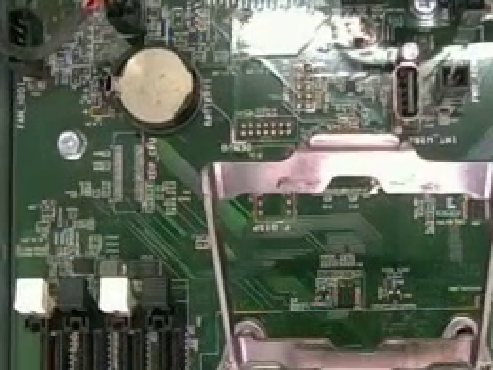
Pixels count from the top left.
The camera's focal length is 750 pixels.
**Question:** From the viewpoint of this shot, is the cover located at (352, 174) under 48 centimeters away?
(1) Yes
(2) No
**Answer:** 1

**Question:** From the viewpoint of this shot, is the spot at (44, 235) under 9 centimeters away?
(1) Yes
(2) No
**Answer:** 2

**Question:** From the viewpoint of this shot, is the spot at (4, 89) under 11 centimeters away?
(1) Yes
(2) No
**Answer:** 2

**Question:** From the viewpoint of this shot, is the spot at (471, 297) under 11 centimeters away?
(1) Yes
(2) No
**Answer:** 2

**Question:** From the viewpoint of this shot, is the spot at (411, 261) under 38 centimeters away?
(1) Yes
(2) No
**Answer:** 1

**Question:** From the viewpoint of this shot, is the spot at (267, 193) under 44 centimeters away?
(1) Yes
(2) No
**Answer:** 1

